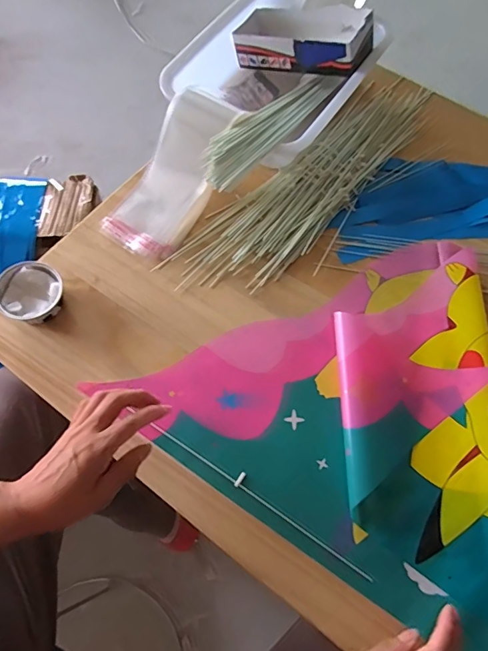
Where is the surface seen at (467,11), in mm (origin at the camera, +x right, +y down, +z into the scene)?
(869, -1218, 1752)

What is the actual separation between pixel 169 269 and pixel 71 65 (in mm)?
1370

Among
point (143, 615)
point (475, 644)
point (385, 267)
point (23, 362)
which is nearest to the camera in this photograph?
point (475, 644)

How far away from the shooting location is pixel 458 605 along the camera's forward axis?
1.561ft

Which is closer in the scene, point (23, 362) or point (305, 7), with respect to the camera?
point (23, 362)

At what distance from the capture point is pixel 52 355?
23.01 inches

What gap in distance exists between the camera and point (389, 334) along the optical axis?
1.927ft

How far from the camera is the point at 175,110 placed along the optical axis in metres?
0.64

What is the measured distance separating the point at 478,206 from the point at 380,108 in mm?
230

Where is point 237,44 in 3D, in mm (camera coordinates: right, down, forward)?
(-11, -466, 748)

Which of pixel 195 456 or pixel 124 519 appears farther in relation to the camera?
pixel 124 519

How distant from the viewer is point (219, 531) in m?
0.52

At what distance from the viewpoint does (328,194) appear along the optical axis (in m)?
0.67

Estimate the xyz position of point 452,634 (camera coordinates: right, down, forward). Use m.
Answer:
(0.187, 0.277, 0.404)

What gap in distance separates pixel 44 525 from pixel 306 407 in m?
0.31

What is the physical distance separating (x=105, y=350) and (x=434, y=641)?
0.47 metres

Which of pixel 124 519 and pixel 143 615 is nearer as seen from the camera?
pixel 124 519

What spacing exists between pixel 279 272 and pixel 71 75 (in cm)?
139.2

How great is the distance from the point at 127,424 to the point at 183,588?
0.71 meters

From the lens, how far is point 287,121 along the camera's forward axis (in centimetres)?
64.9

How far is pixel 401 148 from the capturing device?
710mm

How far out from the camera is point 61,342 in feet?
1.94

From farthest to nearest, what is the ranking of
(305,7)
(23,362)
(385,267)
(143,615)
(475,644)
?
(143,615), (305,7), (385,267), (23,362), (475,644)
